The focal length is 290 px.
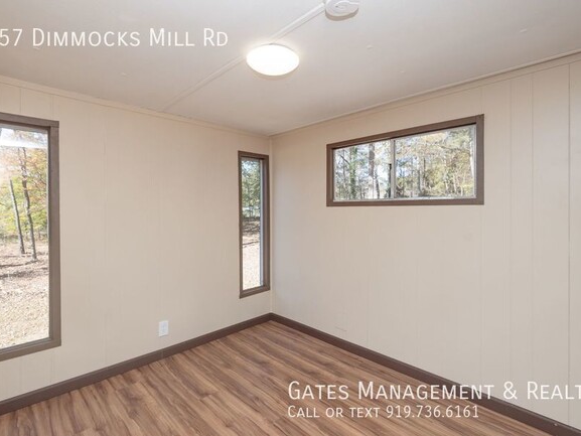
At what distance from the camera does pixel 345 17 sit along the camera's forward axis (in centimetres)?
150

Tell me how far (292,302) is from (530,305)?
2.40 meters

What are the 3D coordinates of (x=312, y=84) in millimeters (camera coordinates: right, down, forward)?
(175, -1052, 2312)

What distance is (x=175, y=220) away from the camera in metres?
3.07

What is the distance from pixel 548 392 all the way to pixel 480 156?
5.53 feet

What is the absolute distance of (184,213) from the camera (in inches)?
124

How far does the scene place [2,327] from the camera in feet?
7.23

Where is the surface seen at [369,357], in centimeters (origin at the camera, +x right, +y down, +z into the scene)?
(78, 139, 293)

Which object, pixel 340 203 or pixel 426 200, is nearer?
pixel 426 200

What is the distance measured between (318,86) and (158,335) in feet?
9.13

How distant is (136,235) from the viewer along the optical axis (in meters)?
2.80

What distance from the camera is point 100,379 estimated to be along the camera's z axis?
101 inches

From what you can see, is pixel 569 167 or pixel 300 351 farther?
pixel 300 351

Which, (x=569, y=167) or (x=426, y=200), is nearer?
(x=569, y=167)

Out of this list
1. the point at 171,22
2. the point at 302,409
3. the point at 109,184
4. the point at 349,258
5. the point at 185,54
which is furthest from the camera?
the point at 349,258

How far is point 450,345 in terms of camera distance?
7.93ft

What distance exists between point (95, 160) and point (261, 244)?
6.94ft

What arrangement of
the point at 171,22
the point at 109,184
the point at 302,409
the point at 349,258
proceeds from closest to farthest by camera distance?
1. the point at 171,22
2. the point at 302,409
3. the point at 109,184
4. the point at 349,258

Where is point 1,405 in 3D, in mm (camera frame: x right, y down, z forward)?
(-2079, 1348, 2117)

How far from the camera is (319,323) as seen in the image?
342 centimetres

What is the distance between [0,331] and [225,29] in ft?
8.76

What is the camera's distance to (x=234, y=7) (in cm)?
143

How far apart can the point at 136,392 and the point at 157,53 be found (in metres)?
2.57
